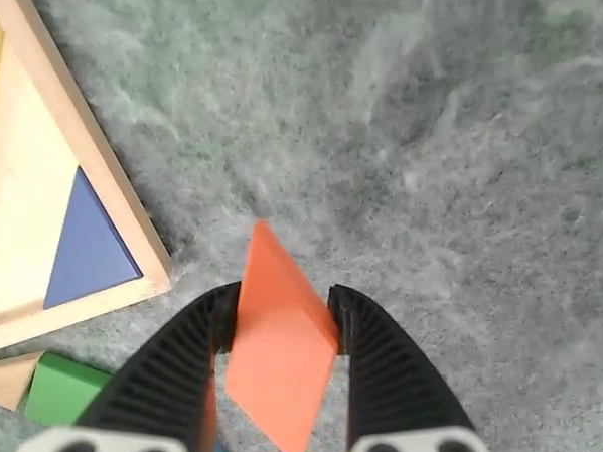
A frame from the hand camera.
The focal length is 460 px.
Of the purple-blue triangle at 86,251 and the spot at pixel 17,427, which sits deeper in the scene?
spot at pixel 17,427
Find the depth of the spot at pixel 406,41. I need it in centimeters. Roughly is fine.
15
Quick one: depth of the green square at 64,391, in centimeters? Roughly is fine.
22
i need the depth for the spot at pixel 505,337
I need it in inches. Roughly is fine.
8
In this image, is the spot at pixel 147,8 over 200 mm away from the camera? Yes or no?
No.
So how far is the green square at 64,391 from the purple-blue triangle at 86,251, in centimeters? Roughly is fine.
8
